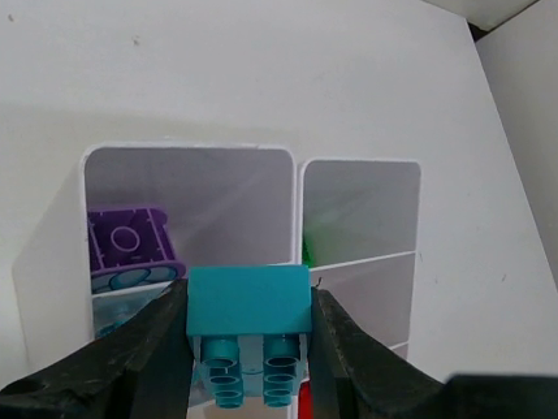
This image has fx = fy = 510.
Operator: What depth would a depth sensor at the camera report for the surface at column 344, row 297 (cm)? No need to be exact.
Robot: around 34 centimeters
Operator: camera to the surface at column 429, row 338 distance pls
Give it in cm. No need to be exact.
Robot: around 46 centimeters
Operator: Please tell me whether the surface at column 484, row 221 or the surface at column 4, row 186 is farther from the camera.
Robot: the surface at column 484, row 221
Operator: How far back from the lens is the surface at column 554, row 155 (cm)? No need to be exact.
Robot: around 70 centimeters
